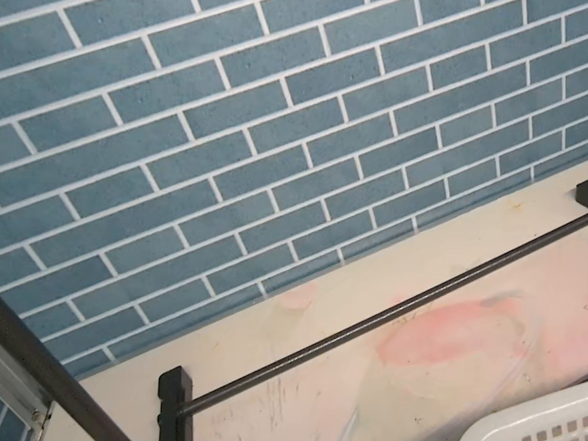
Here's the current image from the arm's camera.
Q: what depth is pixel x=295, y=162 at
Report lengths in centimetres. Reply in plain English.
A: The camera sees pixel x=295, y=162 at a depth of 59.2 cm.
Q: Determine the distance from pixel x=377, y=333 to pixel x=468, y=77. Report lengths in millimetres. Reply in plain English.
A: Pixel x=468, y=77 lies at a distance from pixel x=377, y=333 of about 347 mm.
